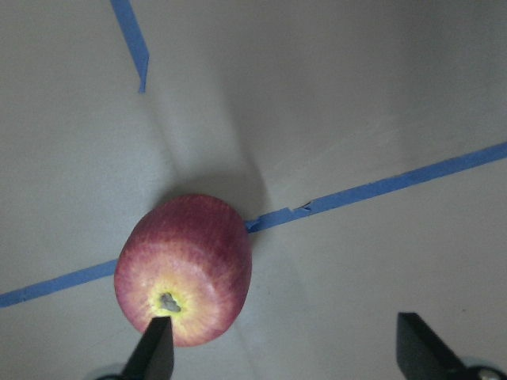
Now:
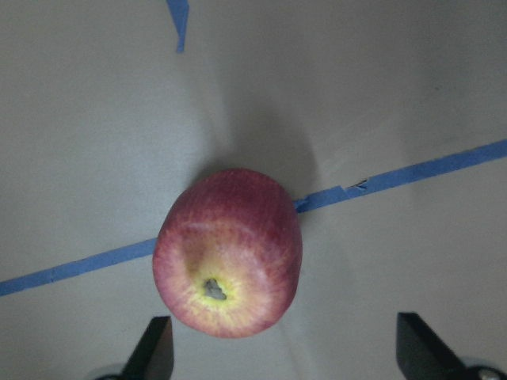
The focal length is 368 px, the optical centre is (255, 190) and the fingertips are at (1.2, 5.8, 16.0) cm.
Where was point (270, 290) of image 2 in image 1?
[218, 302]
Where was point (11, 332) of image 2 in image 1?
out of view
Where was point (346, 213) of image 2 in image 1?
[294, 231]
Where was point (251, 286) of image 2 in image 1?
[201, 299]
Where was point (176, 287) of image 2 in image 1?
[135, 301]
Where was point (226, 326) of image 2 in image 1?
[180, 335]
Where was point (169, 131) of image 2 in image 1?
[133, 161]
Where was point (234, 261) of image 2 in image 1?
[185, 277]
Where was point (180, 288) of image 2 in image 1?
[138, 302]
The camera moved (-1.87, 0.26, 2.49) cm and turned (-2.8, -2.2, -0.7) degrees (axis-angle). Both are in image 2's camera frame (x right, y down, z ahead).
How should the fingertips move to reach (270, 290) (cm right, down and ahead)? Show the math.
Same point in image 1: (218, 302)
Lens distortion: small
With the camera's turn undone = (218, 302) rotated by (2.8, 2.2, 0.7) degrees = (231, 282)
Disparity in x = 231 - 270 = -39 px
Pixels from centre = 231 - 255 = -24 px
Depth = (focal length * move right - pixels from centre * move ahead) / disparity = (368 * (-1.87) - (-24) * 2.49) / (-39) = (-688.16 - (-59.76)) / (-39) = -628.4 / (-39) = 16.1 cm
Right of the camera = (x - centre x) * depth / focal length = (270 - 255) * 16.1 / 368 = 0.7 cm
Down from the camera = (y - centre y) * depth / focal length = (290 - 190) * 16.1 / 368 = 4.4 cm
Offset = (right, down, depth) - fingertips = (0.7, 4.4, 16.1) - (1.2, 5.8, 16.0) = (-0.5, -1.4, 0.1) cm
Between the fingers? maybe
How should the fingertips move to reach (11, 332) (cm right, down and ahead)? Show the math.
Same point in image 1: out of view, so can't triangulate
Estimated depth ~ 25.7 cm
Right of the camera ~ -17.1 cm
Down from the camera ~ 10.1 cm
Offset = (right, down, depth) - fingertips = (-17.1, 10.1, 25.7) - (1.2, 5.8, 16.0) = (-18.3, 4.3, 9.7) cm
Between the fingers? no
